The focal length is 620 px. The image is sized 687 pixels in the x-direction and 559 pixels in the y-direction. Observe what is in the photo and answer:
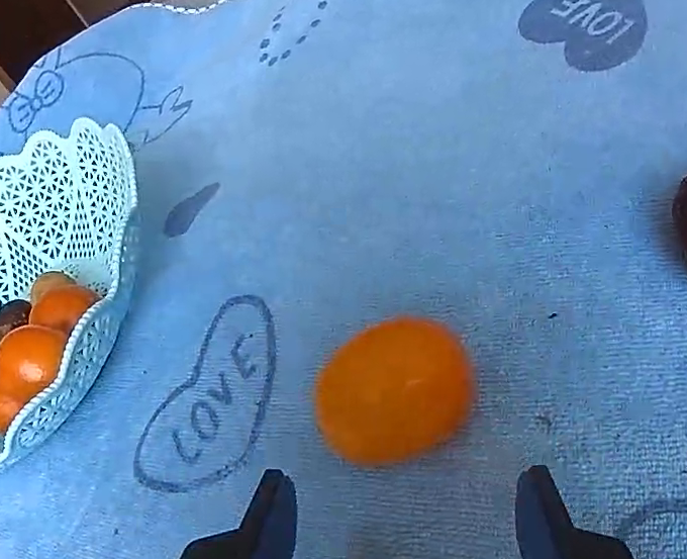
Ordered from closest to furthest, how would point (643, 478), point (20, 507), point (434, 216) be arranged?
point (643, 478), point (434, 216), point (20, 507)

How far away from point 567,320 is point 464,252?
4.8 centimetres

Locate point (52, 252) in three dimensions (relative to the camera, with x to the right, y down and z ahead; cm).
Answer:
(-17.9, -1.9, 35.3)

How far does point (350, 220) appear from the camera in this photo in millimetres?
245

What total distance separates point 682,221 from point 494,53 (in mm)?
156

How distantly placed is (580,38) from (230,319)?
195 millimetres

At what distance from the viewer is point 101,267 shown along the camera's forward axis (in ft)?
1.071

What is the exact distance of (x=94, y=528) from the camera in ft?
0.704

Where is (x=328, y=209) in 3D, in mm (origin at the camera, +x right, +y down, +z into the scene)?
(-6, -29, 257)

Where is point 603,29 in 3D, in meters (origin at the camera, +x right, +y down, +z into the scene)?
(0.115, -0.116, 0.249)

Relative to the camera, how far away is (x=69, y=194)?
0.345 m

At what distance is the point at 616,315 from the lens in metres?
0.163

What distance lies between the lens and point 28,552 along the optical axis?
224 mm

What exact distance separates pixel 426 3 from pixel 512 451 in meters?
0.272

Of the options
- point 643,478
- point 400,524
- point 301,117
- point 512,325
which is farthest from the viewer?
point 301,117

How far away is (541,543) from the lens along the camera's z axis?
9.6 cm

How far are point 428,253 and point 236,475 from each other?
0.328 ft

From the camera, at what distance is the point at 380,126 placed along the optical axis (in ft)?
0.911

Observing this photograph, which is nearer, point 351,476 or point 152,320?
point 351,476

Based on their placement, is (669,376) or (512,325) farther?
(512,325)

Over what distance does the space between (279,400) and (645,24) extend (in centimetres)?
22.1

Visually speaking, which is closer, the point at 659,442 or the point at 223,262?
the point at 659,442

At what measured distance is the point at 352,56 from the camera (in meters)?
0.338
